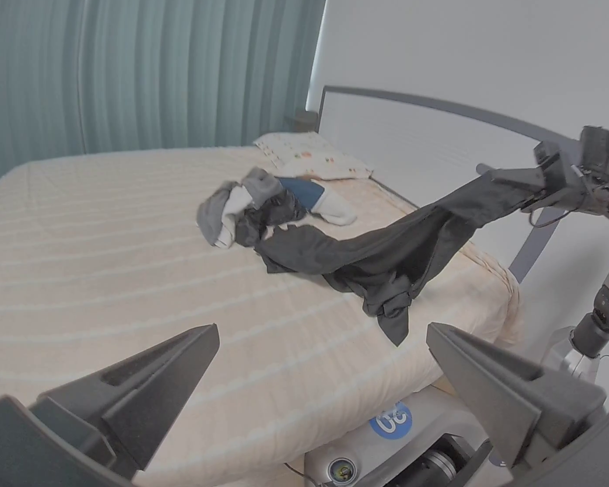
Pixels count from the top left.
Estimate the real-world distance between the spot at column 359, row 170 and the spot at column 229, row 407. -> 104.8cm
What's the camera's distance to the spot at column 272, row 89? -> 152.0cm
For the spot at column 213, row 57 and the spot at column 229, row 407, how much farther from the camera is the first? -> 91.5cm
Is the camera more than 200cm away from the spot at column 259, row 68? Yes or no? -> No
From where this photo was taken, how far away is the spot at column 380, row 335? -> 39.8cm
